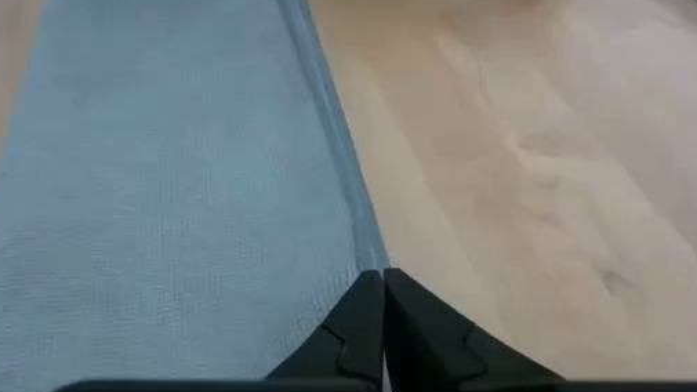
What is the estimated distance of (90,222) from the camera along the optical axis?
17.6 centimetres

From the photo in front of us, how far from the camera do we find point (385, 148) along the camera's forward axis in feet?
0.70

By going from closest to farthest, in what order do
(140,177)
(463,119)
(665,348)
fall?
1. (665,348)
2. (140,177)
3. (463,119)

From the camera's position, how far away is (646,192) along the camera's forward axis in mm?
207

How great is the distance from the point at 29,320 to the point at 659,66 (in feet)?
1.12

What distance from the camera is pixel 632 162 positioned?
8.62 inches

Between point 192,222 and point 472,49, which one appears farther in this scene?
point 472,49

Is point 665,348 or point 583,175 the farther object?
point 583,175

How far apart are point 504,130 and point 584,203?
52 millimetres

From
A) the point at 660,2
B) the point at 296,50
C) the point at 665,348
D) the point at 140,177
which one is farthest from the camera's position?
the point at 660,2

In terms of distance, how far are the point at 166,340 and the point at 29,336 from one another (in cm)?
4.7

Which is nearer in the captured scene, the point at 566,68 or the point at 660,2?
the point at 566,68

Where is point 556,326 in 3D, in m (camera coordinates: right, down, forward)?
(0.076, 0.048, 0.163)

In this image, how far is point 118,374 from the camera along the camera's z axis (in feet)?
0.46

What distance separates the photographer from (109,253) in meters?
0.17

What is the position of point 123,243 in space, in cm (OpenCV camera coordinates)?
(-8.8, 1.9, 17.1)

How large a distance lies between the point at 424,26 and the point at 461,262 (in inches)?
6.55

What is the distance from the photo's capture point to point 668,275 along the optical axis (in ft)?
0.59

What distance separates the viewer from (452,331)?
2.82 inches

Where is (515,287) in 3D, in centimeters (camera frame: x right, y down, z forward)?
(6.4, 3.5, 17.2)

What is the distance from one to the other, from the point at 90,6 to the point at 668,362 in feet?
1.11

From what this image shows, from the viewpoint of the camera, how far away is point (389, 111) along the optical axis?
0.23 meters

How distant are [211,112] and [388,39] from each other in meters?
0.12
